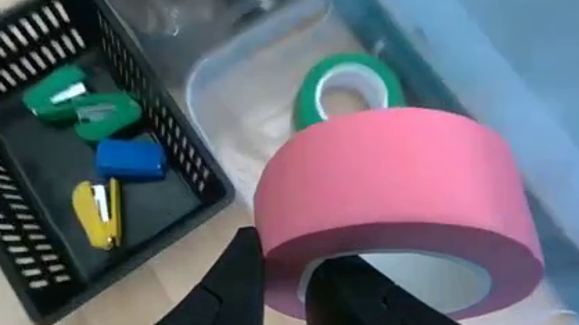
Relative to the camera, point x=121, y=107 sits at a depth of 261 mm.
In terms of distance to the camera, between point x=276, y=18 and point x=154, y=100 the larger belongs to point x=276, y=18.
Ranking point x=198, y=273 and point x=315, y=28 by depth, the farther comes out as point x=315, y=28.
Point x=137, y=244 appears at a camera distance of 259 mm.
